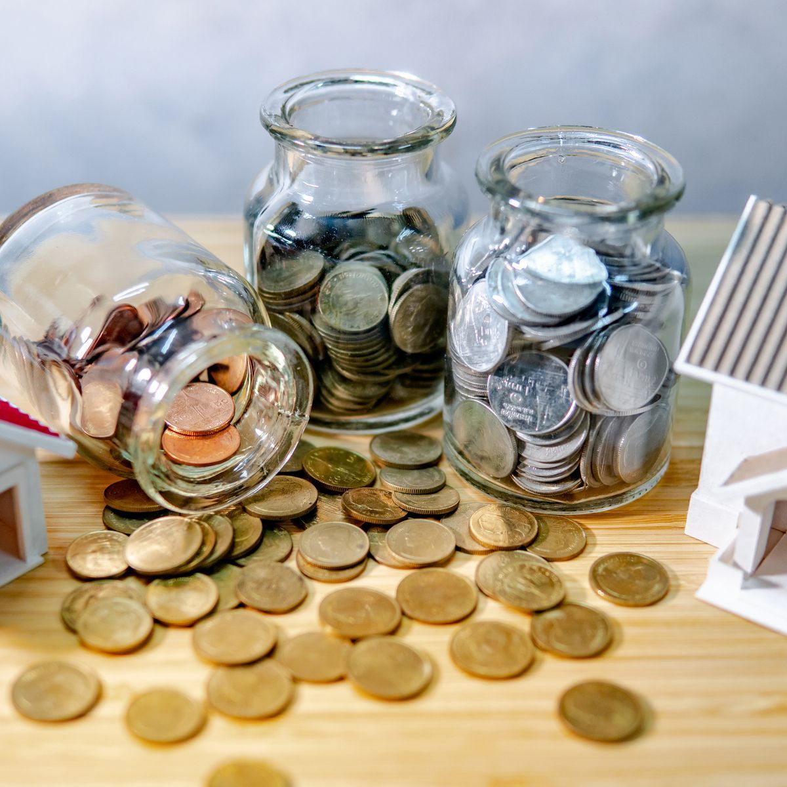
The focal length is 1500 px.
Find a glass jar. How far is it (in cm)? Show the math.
Location: (566, 321)
Endpoints: (551, 510), (582, 129)
Span in pixels = √((582 - 551)² + (510 - 129)²) = 382 px
True span ≈ 8.5 cm
Distance from the camera = focal length × true span / span in pixels = 1500 × 8.5 / 382 = 33.4 cm
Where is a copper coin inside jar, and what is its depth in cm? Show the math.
Location: (200, 409)
Endpoints: (164, 417), (233, 402)
Span in pixels = √((233 - 164)² + (417 - 402)²) = 71 px
True span ≈ 1.7 cm
Distance from the camera = focal length × true span / span in pixels = 1500 × 1.7 / 71 = 35.9 cm
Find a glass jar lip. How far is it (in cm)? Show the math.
Location: (576, 135)
Endpoints: (477, 164), (685, 182)
Span in pixels = √((685 - 477)² + (182 - 164)²) = 209 px
True span ≈ 4.6 cm
Distance from the camera = focal length × true span / span in pixels = 1500 × 4.6 / 209 = 33.0 cm
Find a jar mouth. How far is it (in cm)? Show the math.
Location: (581, 173)
Endpoints: (477, 165), (683, 181)
Span in pixels = √((683 - 477)² + (181 - 165)²) = 207 px
True span ≈ 4.8 cm
Distance from the camera = focal length × true span / span in pixels = 1500 × 4.8 / 207 = 34.8 cm
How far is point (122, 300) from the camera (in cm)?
34.2
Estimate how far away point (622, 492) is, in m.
0.348
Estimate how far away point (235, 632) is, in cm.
30.9
